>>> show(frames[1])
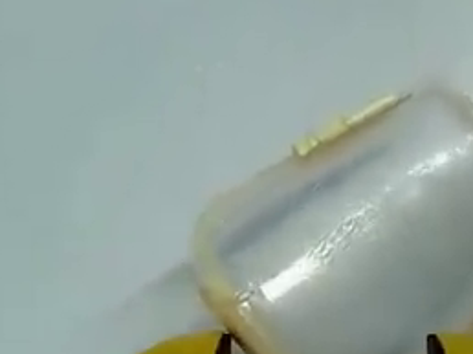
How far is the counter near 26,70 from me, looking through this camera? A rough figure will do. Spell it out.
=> twenty-four centimetres
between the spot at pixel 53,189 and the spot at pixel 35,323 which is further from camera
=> the spot at pixel 53,189
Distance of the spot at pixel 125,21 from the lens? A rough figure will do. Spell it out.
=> twenty-seven centimetres
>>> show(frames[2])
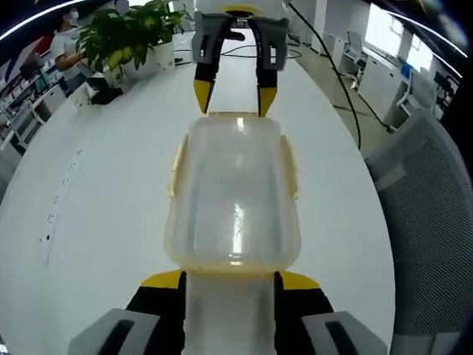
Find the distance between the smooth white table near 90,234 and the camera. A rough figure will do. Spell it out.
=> nineteen centimetres
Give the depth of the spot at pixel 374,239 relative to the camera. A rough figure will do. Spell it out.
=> nineteen centimetres
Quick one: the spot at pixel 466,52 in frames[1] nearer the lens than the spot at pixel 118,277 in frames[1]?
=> no
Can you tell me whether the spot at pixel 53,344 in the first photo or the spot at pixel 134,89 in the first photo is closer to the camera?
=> the spot at pixel 53,344 in the first photo
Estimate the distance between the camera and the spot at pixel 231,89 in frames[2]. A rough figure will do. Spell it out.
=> forty centimetres
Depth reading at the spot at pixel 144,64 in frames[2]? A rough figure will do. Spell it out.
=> forty-five centimetres
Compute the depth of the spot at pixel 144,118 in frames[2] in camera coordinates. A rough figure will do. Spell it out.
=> thirty-four centimetres
